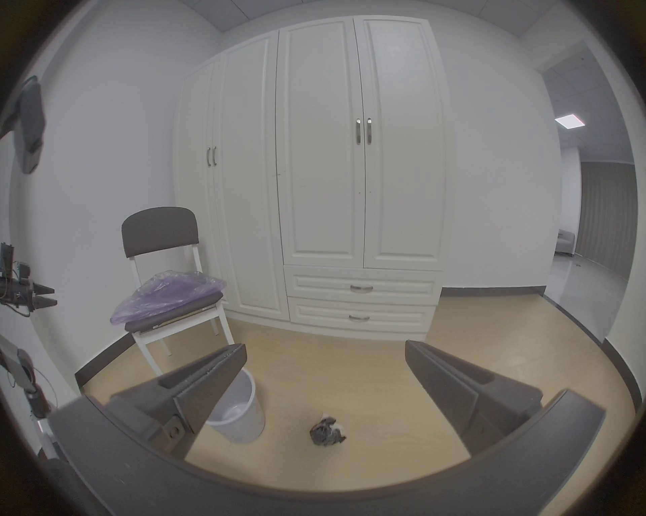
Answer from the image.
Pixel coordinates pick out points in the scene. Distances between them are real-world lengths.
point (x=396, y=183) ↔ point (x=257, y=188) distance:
25 in
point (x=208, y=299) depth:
22 in
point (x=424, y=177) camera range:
25 in
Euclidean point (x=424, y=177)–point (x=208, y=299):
39 in
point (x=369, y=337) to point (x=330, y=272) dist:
18 in
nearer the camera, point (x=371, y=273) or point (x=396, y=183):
point (x=396, y=183)
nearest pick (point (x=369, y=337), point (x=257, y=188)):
point (x=257, y=188)
